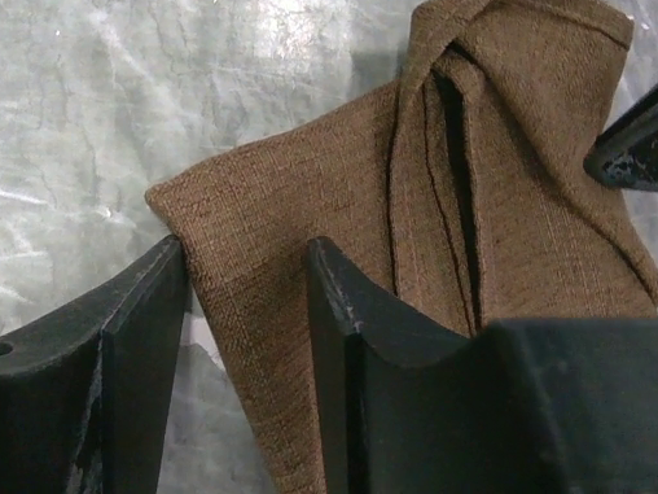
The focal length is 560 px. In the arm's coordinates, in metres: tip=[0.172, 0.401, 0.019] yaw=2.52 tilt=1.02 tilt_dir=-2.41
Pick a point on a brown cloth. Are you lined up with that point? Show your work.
Brown cloth: pixel (351, 179)
Spot straight below the gripper: (246, 250)
Offset right in the picture ≈ 0.033 m
Offset up in the picture ≈ 0.020 m
Picture right, in the arm's axes = (cos(yaw), sin(yaw)) = (cos(2.52), sin(2.52)) = (-0.813, 0.582)
Picture up, in the arm's axes = (-sin(yaw), cos(yaw)) = (-0.582, -0.813)
Move = offset right · picture right + offset up · picture up = 0.033 · (-0.813, 0.582) + 0.020 · (-0.582, -0.813) = (-0.038, 0.003) m
New position = tip + move = (0.172, 0.401) + (-0.038, 0.003) = (0.134, 0.404) m
Distance to move = √((-0.038)² + 0.003²) = 0.038 m
Lined up (within 0.02 m)? 0.038 ≥ 0.02, so no
